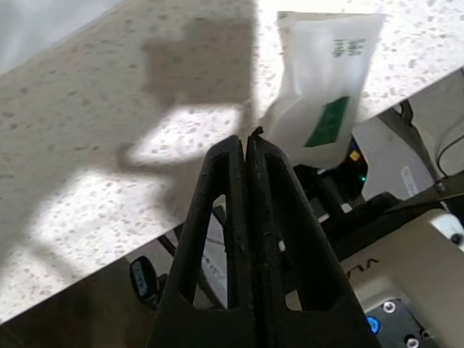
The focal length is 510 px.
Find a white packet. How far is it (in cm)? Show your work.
Position in the image: (328, 40)
Edges: (309, 165), (332, 15)
Apparent size = sqrt((332 - 309)**2 + (165 - 15)**2) = 152 px
True size ~ 8.3 cm
Depth = focal length * true size / apparent size = 510 * 8.3 / 152 = 27.8 cm
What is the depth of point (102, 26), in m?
0.256
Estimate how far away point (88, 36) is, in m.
0.257
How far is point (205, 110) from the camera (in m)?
0.286
